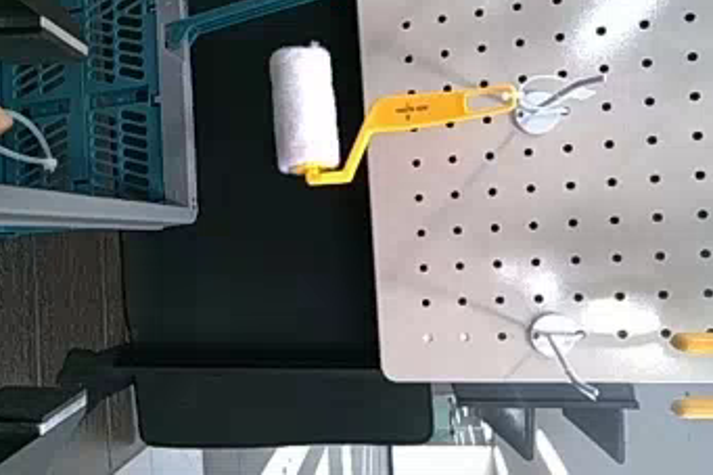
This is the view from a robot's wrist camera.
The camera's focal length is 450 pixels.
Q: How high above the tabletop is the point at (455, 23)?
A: ~2.7 cm.
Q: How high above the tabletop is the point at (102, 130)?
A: ~12.8 cm.
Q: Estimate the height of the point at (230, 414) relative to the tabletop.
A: ~0.0 cm.
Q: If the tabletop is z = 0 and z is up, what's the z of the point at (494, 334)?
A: ~3.1 cm.
